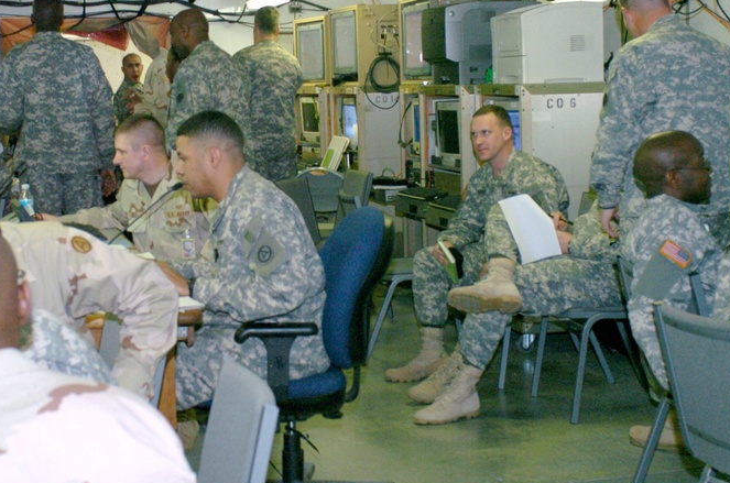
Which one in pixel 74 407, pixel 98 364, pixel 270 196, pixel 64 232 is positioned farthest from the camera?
pixel 270 196

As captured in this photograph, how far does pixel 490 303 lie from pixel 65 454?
338cm

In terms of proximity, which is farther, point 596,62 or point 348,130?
point 348,130

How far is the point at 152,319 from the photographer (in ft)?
8.31

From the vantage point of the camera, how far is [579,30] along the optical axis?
234 inches

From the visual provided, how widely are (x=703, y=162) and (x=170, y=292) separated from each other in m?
1.94

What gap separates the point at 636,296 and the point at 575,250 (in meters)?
1.60

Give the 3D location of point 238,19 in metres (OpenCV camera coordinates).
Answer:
(-1.32, -2.31, 10.46)

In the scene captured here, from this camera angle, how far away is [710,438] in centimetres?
264

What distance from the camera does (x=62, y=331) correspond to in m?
1.61

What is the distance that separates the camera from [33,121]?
5.49 m

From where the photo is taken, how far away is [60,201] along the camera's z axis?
5.64 meters

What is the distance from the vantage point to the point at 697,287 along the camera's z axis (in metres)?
3.33

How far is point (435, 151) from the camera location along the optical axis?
7032 millimetres

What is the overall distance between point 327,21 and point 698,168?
18.7ft

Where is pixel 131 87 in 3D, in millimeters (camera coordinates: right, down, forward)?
(-2155, -1422, 9281)

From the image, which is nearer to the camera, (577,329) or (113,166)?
(577,329)

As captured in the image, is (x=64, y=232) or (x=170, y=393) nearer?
(x=64, y=232)

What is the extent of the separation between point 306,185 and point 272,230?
2841mm

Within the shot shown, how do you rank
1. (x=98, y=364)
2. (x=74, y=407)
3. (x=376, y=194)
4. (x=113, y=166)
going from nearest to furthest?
1. (x=74, y=407)
2. (x=98, y=364)
3. (x=113, y=166)
4. (x=376, y=194)

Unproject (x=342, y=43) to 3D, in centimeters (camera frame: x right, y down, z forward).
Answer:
(-18, -166, 845)

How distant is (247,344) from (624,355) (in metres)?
2.95

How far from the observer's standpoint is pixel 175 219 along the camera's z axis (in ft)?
14.1
